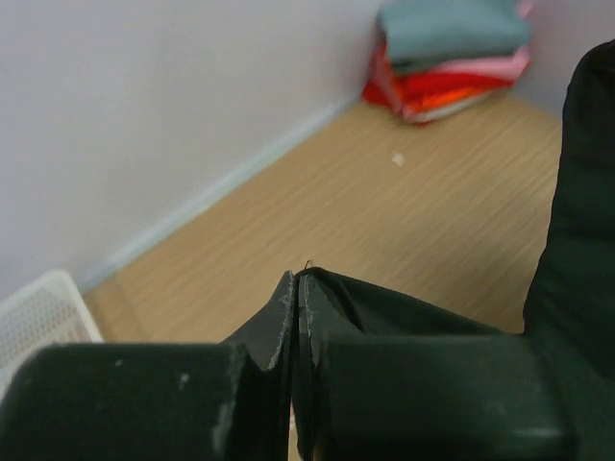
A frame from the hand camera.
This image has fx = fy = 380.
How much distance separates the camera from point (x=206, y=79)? Around 63.1 cm.
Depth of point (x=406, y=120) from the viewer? Around 79.5 cm.
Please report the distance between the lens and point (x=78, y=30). Around 47.7 cm.
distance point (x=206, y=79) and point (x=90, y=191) Around 27.0 cm.
